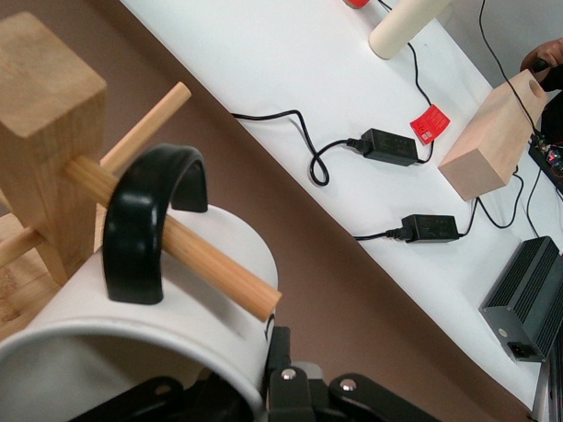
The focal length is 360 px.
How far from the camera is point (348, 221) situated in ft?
1.88

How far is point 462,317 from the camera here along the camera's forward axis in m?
0.62

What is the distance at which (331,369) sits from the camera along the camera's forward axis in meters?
0.47

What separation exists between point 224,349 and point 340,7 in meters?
0.79

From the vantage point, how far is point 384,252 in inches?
23.05

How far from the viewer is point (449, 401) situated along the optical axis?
1.777 feet

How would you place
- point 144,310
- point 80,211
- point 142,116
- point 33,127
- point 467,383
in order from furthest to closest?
point 467,383, point 142,116, point 80,211, point 144,310, point 33,127

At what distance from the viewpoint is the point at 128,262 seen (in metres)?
0.10

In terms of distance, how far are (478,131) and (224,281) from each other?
77.5 cm

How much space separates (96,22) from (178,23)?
11.9 centimetres

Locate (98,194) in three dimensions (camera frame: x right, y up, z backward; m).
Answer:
(-0.056, 0.005, -0.110)

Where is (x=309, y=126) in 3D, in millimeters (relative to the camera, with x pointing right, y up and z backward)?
(47, 141, -594)

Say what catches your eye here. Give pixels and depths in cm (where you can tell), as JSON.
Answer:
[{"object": "handle", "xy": [147, 221], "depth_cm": 9.5}, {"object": "wooden peg", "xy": [177, 244], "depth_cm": 10.1}, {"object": "cup", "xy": [131, 339]}]

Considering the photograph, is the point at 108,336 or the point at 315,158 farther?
the point at 315,158

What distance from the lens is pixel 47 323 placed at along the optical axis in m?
0.10

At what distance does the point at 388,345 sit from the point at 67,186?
505 millimetres

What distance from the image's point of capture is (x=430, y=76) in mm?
816

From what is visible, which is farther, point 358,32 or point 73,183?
point 358,32
